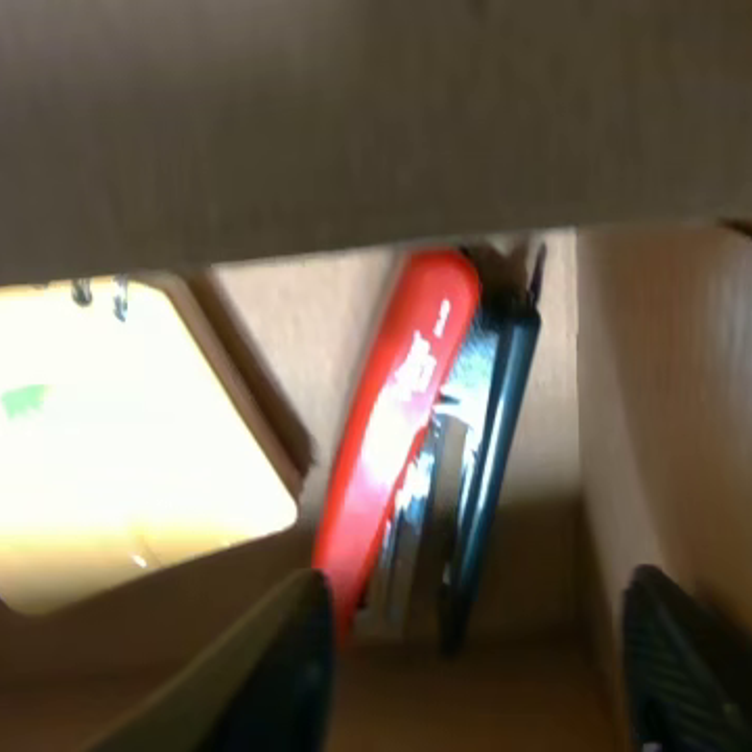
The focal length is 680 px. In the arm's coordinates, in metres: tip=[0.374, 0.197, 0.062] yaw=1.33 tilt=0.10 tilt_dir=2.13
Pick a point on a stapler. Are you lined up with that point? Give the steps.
Stapler: pixel (458, 335)
Spot straight below the gripper: (456, 448)
Gap right in the image ~ 0.001 m
Gap up in the image ~ 0.027 m
Image right, in the arm's axes = (cos(yaw), sin(yaw)) = (cos(1.33), sin(1.33)) = (0.238, 0.971)
Image up, in the arm's axes = (-sin(yaw), cos(yaw)) = (-0.971, 0.238)
Move = gap right * image right + gap up * image up = 0.001 * (0.238, 0.971) + 0.027 * (-0.971, 0.238) = (-0.026, 0.007) m
Goal = tip + move = (0.374, 0.197) + (-0.026, 0.007) = (0.348, 0.204) m
Distance to move = sqrt((-0.026)**2 + 0.007**2) = 0.027 m
Lined up (within 0.02 m)? 0.027 >= 0.02, so no
